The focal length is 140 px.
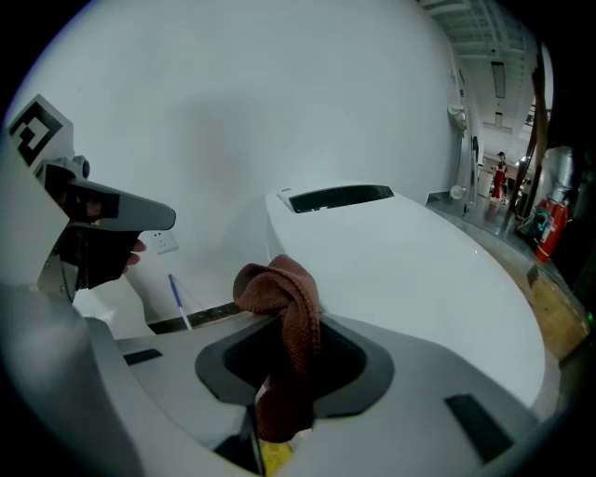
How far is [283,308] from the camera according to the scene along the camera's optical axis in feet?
0.32

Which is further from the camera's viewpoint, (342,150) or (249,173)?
(342,150)

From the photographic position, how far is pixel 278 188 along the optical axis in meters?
0.42

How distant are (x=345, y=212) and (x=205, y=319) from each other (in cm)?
71.9

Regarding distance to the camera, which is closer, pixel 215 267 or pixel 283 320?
pixel 283 320

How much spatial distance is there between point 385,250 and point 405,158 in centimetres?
79.3

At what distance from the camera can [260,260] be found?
51.7 centimetres

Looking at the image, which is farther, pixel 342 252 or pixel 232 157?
pixel 232 157

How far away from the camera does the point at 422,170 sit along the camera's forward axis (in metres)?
0.71

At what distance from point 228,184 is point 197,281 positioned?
366mm

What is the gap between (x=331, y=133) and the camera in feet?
1.33

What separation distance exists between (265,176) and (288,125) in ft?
0.56

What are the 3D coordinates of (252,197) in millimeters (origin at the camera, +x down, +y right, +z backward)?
(-135, -139, -406)

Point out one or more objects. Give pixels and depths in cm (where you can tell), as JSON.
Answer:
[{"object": "brown cloth", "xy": [283, 308], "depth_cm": 9.7}, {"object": "wall socket", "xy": [166, 243]}, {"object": "blue-handled stick", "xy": [179, 300], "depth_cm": 39.1}, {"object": "white toilet", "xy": [401, 269], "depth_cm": 14.1}]

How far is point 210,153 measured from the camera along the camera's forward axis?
0.30m

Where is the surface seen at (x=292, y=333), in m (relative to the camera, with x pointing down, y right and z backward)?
(0.062, -0.004, -0.084)

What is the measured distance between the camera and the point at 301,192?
264 mm

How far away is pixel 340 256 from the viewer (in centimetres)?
15.7
